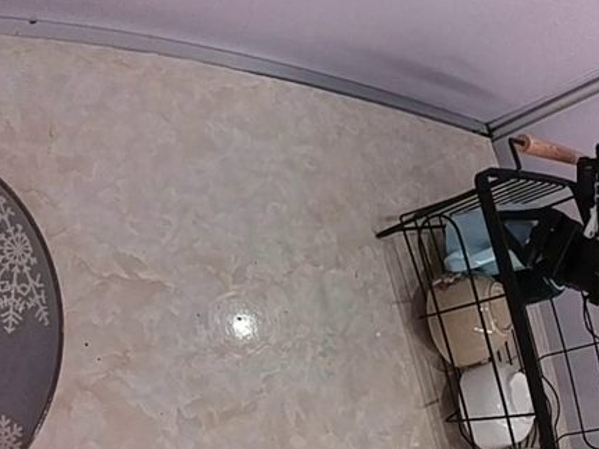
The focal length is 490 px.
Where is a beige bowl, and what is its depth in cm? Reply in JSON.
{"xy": [459, 324], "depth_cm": 51.4}
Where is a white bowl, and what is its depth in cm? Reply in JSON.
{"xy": [480, 403], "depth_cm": 50.8}
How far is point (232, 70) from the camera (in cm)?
46.3
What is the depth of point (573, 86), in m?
0.779
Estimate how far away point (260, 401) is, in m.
0.387
